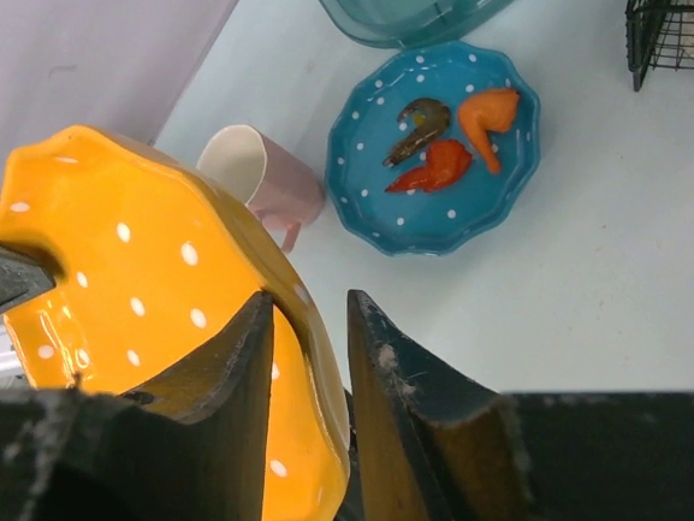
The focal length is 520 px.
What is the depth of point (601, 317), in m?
0.38
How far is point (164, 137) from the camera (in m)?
0.69
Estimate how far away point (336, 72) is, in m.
0.55
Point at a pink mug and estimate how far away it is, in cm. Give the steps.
Pixel: (261, 173)
Opposite edges: (216, 132), (309, 222)
Size in the image = sqrt((309 - 216)^2 + (222 - 132)^2) = 129 px
Actual size ≈ 12.1 cm
Depth = focal length * actual size / size in the image = 520 * 12.1 / 129 = 48.8 cm
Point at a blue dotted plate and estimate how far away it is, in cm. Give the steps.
Pixel: (420, 221)
Opposite edges: (328, 148), (538, 148)
Size in the image = 538 - 328 = 210 px
Actual size ≈ 19.3 cm
Depth = focal length * actual size / size in the image = 520 * 19.3 / 210 = 47.8 cm
